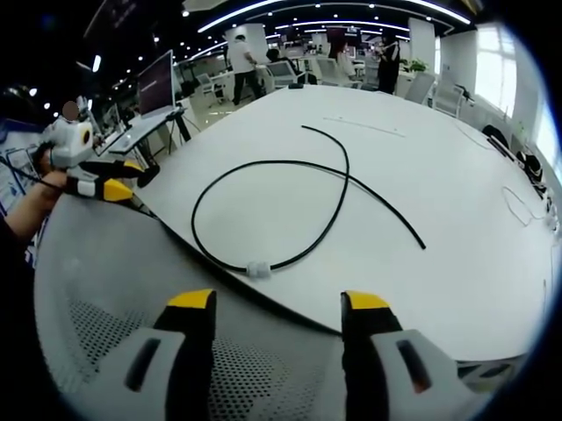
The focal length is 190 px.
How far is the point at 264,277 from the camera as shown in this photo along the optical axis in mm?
249

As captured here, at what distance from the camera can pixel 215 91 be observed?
3.773 m

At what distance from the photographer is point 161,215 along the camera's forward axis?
372 mm

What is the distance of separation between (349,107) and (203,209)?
0.682m

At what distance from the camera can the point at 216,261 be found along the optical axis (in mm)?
274

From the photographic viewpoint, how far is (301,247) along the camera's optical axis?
0.893 feet

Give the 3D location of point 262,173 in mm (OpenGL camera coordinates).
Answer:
(-39, 89, -408)

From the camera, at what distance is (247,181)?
395 millimetres

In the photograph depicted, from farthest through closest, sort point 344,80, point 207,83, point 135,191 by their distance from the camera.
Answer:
point 207,83, point 344,80, point 135,191

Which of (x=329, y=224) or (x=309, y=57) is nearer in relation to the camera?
(x=329, y=224)

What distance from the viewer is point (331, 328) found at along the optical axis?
189 millimetres

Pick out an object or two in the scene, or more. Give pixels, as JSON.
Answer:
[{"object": "small white cable gland", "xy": [256, 269]}]

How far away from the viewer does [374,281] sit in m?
0.217

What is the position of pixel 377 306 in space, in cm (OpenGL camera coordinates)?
(5.2, -5.0, -8.0)

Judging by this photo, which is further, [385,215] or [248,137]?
[248,137]

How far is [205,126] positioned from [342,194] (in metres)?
3.397

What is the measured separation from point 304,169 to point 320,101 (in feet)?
1.799

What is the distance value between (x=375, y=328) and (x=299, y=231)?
23.1 centimetres
